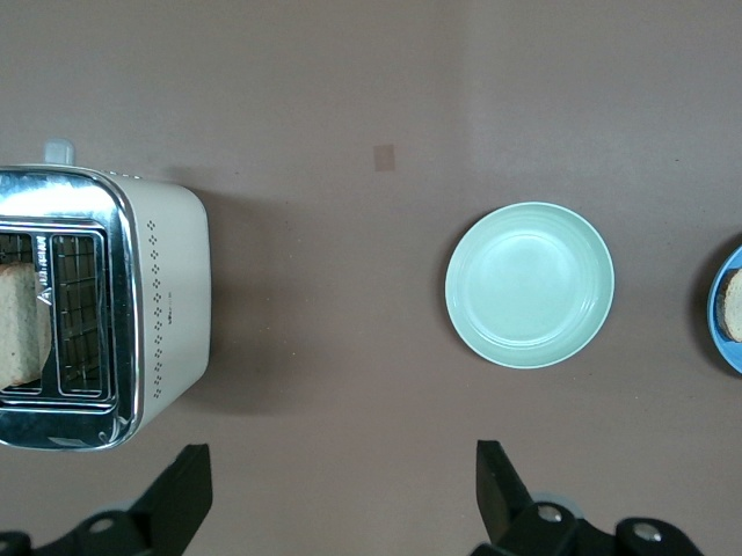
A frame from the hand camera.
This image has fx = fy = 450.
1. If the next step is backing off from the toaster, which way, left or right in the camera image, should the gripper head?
Right
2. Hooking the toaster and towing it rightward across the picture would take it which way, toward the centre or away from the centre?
Toward the centre
